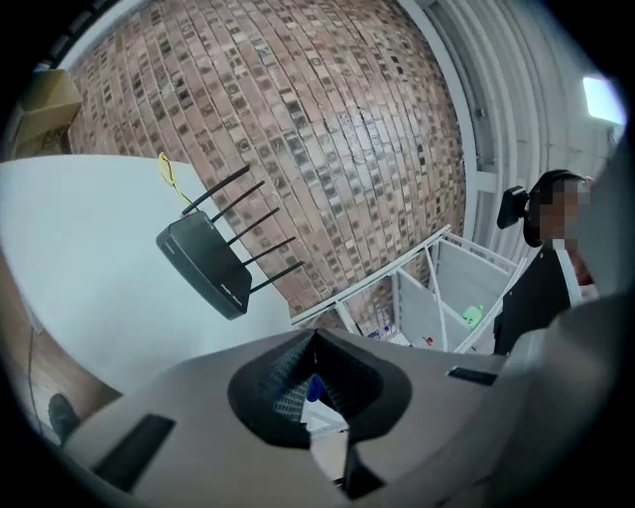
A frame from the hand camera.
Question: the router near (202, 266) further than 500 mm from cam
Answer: no

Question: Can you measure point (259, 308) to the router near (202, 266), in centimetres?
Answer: 31.0 cm

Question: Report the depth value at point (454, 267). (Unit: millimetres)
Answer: 935 mm

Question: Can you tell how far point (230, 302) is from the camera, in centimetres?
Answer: 31.2 cm

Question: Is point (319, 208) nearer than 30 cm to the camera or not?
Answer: no

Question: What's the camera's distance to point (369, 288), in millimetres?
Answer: 1060 mm

